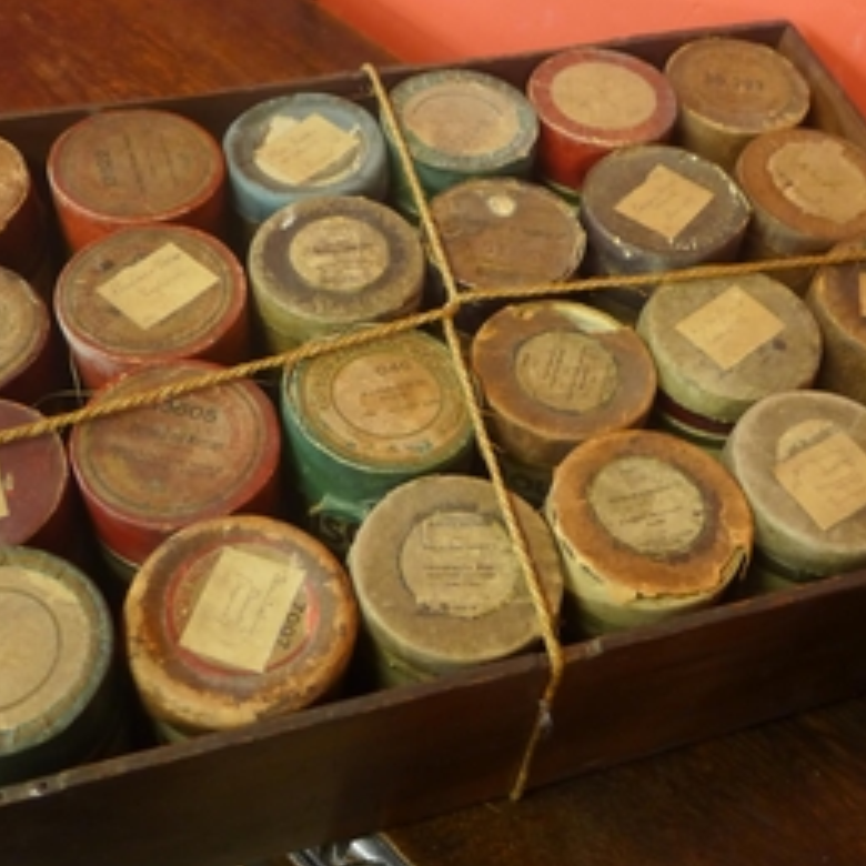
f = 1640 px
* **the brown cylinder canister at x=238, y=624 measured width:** 7 cm
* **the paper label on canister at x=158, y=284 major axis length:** 4 cm
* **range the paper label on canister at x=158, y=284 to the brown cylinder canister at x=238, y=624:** 14 cm
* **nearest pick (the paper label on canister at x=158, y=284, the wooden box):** The wooden box
